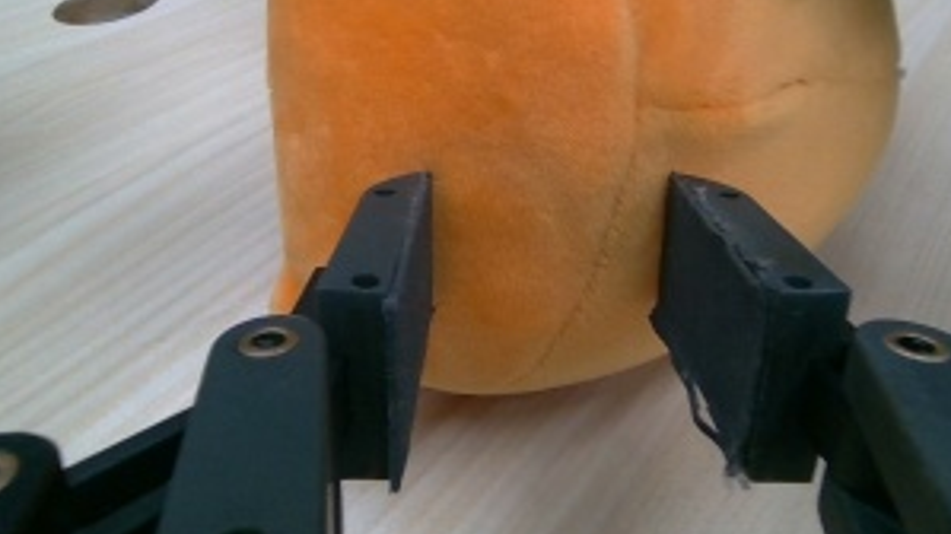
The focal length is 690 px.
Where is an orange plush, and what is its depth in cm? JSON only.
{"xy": [551, 39], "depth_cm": 11.5}
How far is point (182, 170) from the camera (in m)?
0.226
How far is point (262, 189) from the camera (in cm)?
21.7
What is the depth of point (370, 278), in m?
0.075
